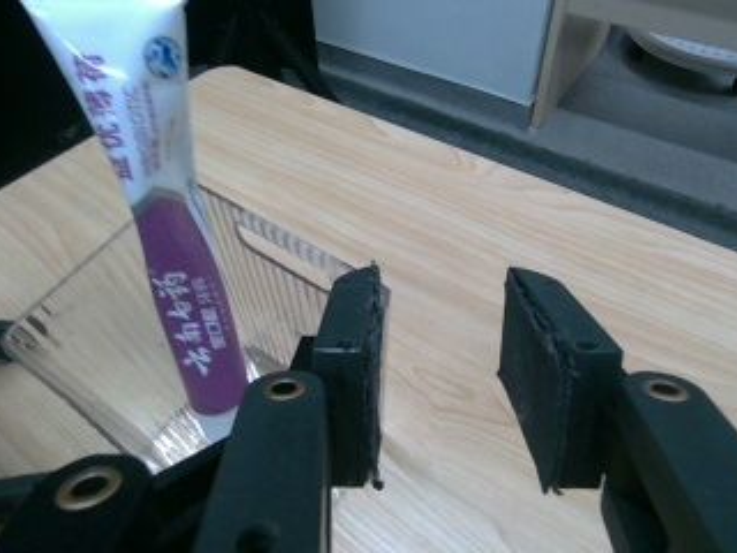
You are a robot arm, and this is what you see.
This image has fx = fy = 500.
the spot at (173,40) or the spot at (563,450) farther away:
spot at (173,40)
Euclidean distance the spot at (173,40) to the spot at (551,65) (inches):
51.4
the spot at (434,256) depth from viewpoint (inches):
13.1
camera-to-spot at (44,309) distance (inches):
7.5
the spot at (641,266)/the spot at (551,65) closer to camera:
spot at (641,266)
